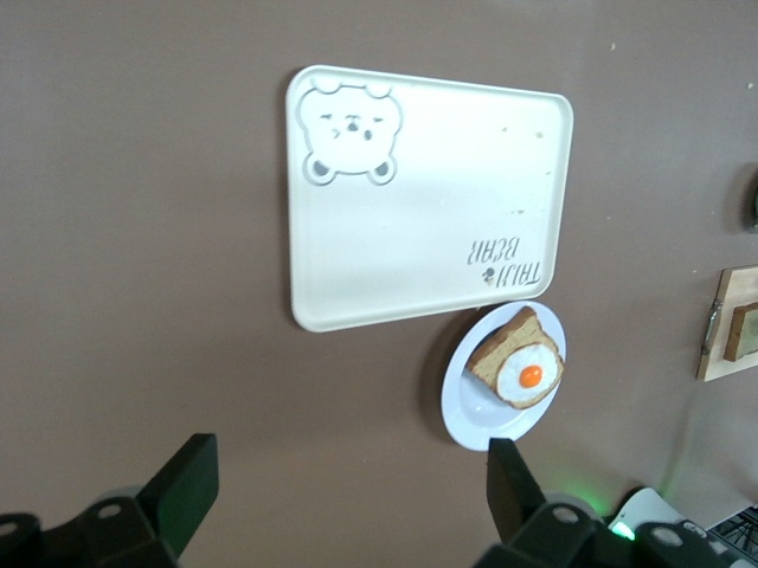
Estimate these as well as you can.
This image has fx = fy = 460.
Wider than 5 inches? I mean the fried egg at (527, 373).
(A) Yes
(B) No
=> B
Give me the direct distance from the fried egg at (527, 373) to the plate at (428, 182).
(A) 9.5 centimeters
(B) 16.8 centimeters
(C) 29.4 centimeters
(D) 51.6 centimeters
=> C
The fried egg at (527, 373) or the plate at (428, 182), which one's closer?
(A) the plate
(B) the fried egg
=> A
